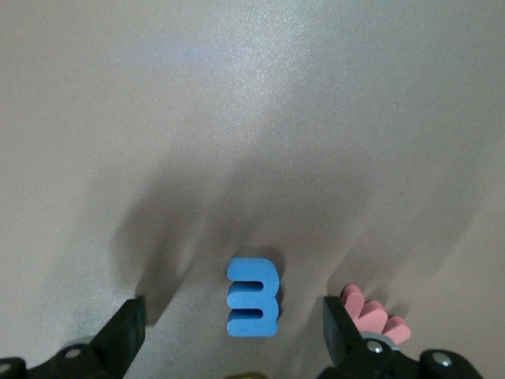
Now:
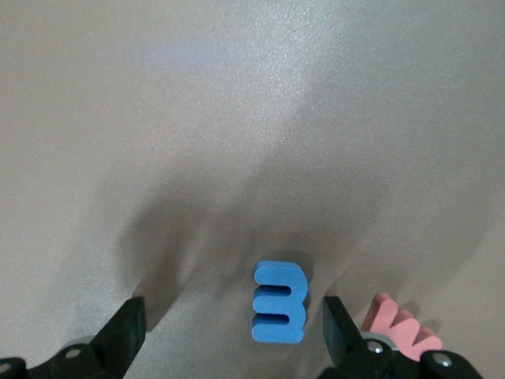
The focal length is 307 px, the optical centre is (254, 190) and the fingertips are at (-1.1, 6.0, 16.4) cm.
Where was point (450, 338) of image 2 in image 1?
[418, 325]
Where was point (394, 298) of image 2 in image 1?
[362, 290]
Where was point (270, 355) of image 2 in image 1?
[246, 349]
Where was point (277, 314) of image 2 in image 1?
[251, 309]
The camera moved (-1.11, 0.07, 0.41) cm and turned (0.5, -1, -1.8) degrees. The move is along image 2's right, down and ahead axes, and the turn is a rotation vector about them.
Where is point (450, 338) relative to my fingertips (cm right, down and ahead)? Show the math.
Match in image 1: (418, 325)
Lens distortion: small
Corrected for the turn = (418, 325) rotated by (-0.5, 1, 1.8) degrees = (421, 335)
Parallax in x = 421 − 450 = -29 px
Pixels from centre = 421 − 254 = 167 px
Depth = (focal length × move right − pixels from centre × move ahead) / parallax = (307 × (-1.11) − 167 × 0.41) / (-29) = (-340.77 − 68.47) / (-29) = -409.24 / (-29) = 14.1 cm
Right of the camera ≈ 9.2 cm
Down from the camera ≈ 6.9 cm
Offset = (right, down, depth) − fingertips = (9.2, 6.9, 14.1) − (-1.1, 6.0, 16.4) = (10.3, 0.9, -2.3) cm
If I closed now, would that point be between the fingertips? no
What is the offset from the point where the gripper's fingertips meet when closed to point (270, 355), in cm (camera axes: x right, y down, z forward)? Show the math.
Match in image 1: (246, 349)
Lens distortion: small
Corrected for the turn = (246, 349) rotated by (-0.5, 1, 1.8) degrees = (246, 352)
Parallax in x = 246 − 270 = -24 px
Pixels from centre = 246 − 254 = -8 px
Depth = (focal length × move right − pixels from centre × move ahead) / parallax = (307 × (-1.11) − (-8) × 0.41) / (-24) = (-340.77 − (-3.28)) / (-24) = -337.49 / (-24) = 14.1 cm
Right of the camera = (x − centre x) × depth / focal length = (270 − 254) × 14.1 / 307 = 0.7 cm
Down from the camera = (y − centre y) × depth / focal length = (355 − 190) × 14.1 / 307 = 7.6 cm
Offset = (right, down, depth) − fingertips = (0.7, 7.6, 14.1) − (-1.1, 6.0, 16.4) = (1.8, 1.6, -2.3) cm
If I closed now, would that point be between the fingertips? maybe
